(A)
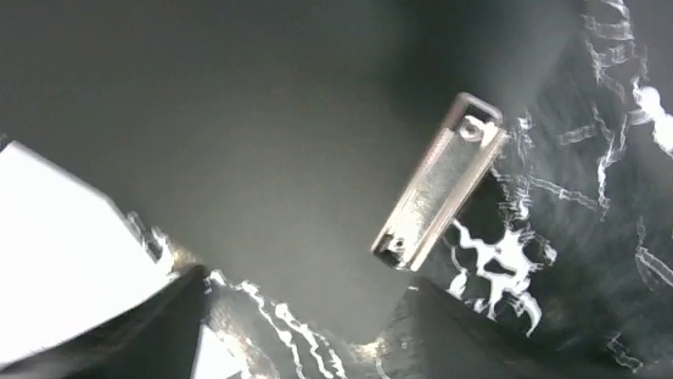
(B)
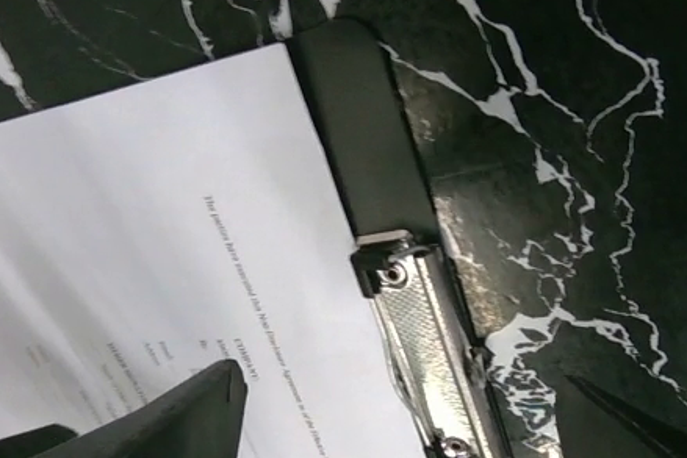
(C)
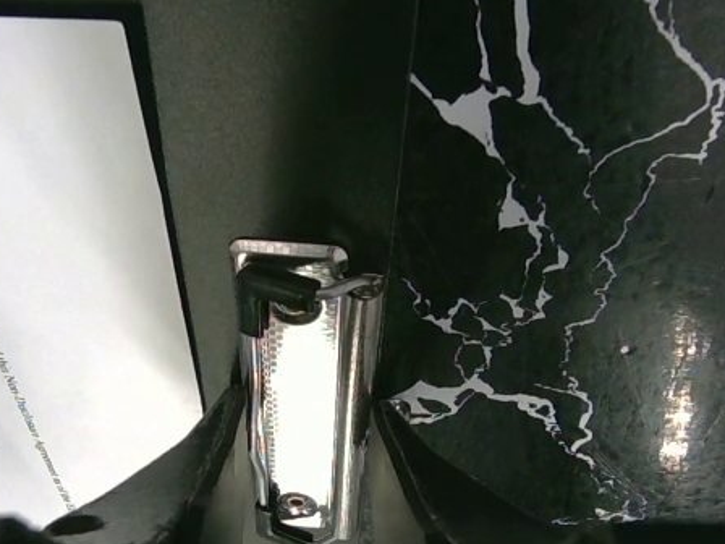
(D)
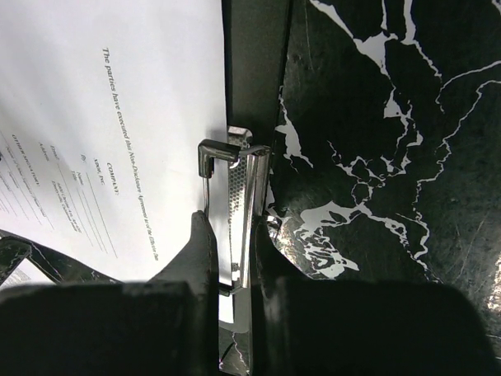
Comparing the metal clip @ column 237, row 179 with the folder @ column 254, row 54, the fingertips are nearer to the metal clip.
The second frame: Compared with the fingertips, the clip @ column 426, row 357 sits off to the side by 1.1 cm right.
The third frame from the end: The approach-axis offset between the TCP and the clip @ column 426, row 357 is 3.9 cm.
